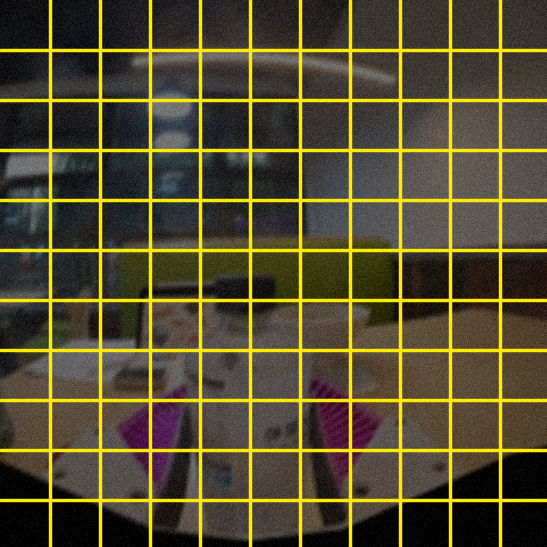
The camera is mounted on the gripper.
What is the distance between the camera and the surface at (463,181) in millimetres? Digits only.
1157
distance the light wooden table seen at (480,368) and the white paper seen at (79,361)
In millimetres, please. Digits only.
787
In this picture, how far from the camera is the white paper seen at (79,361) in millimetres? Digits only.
514
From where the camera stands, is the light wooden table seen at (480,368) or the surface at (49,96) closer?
light wooden table seen at (480,368)
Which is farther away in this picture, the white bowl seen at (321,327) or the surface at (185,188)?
surface at (185,188)
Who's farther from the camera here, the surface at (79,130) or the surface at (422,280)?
surface at (79,130)
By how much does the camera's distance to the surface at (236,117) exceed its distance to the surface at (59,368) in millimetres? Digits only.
2485
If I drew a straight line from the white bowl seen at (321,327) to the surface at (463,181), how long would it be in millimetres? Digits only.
1223
